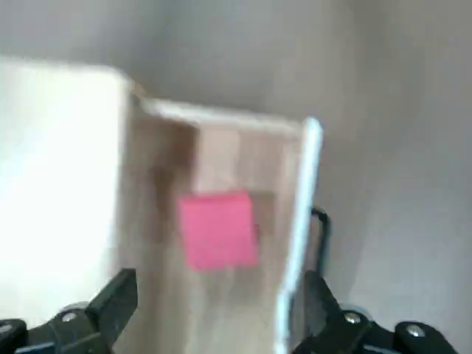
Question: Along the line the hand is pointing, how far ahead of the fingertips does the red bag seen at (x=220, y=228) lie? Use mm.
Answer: 107 mm.

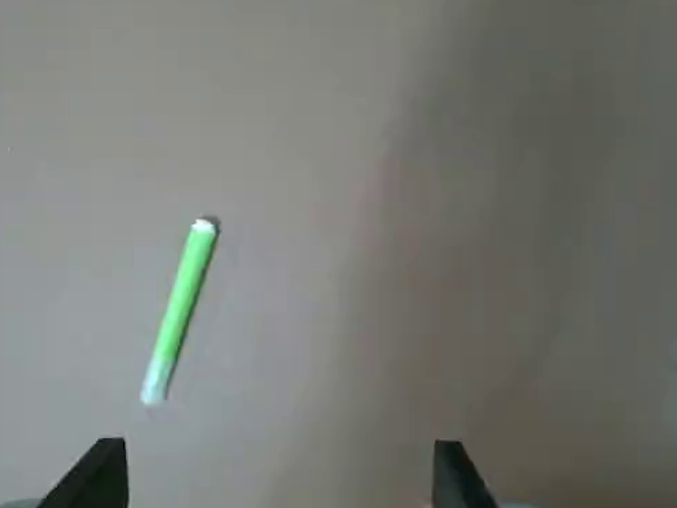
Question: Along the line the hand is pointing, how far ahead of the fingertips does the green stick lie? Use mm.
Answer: 184 mm.

